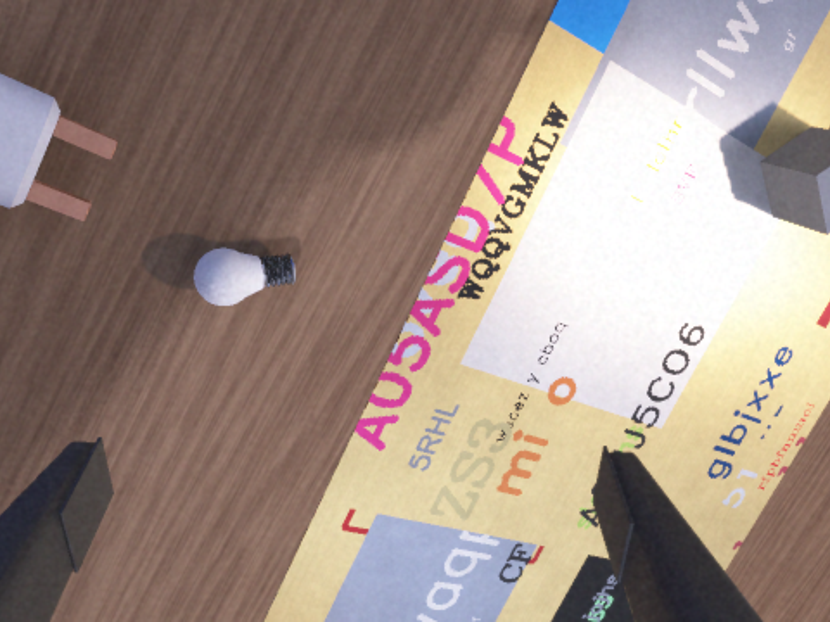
Query: Which direction along each gripper axis, and how far, to get the fingertips on the point at (521, 508)? I need it in mm. Reply in plain English.
Result: Should be 72 millimetres to the right, 174 millimetres down and 168 millimetres forward.
Query: Where along the depth axis is the bulb, counting from the camera? I need it in mm. Reply in plain English.
Result: 273 millimetres from the camera.
Query: How far must the arm move sideways so the gripper is aligned with the block? I need it in mm. Reply in plain English.
Result: 194 millimetres to the right to line up with the block.
Query: Sideways distance, fingertips to the bulb? I need it in mm. Reply in plain English.
Result: It comes to 47 millimetres to the left.
